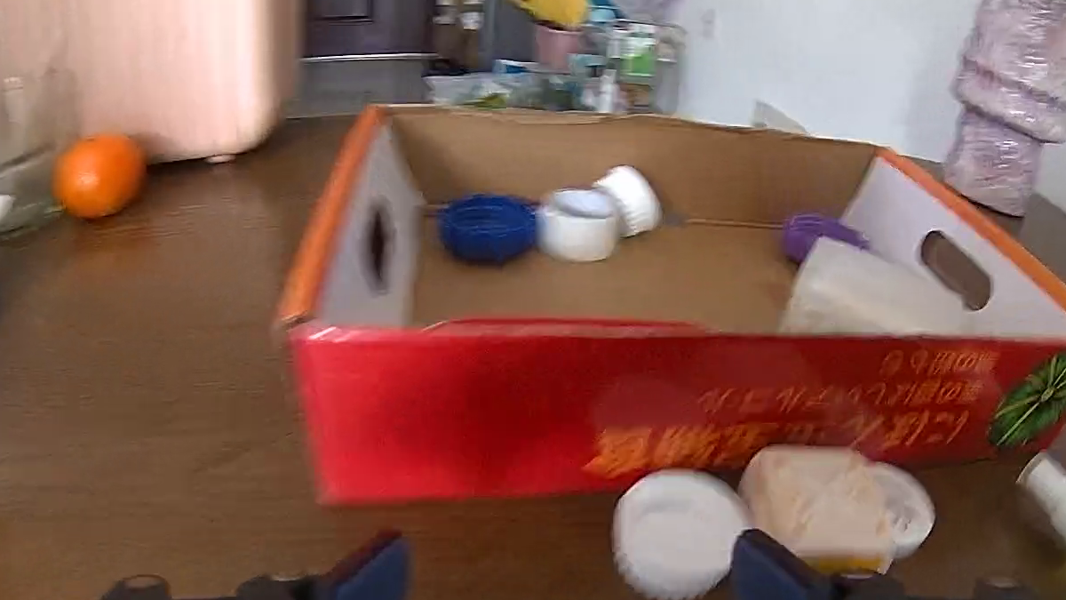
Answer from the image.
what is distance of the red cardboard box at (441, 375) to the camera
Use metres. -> roughly 0.177 m
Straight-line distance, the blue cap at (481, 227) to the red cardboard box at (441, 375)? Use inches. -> roughly 6.8 in
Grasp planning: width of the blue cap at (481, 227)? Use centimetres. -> roughly 5.0 cm
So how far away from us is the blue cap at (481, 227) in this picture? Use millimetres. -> roughly 332 mm
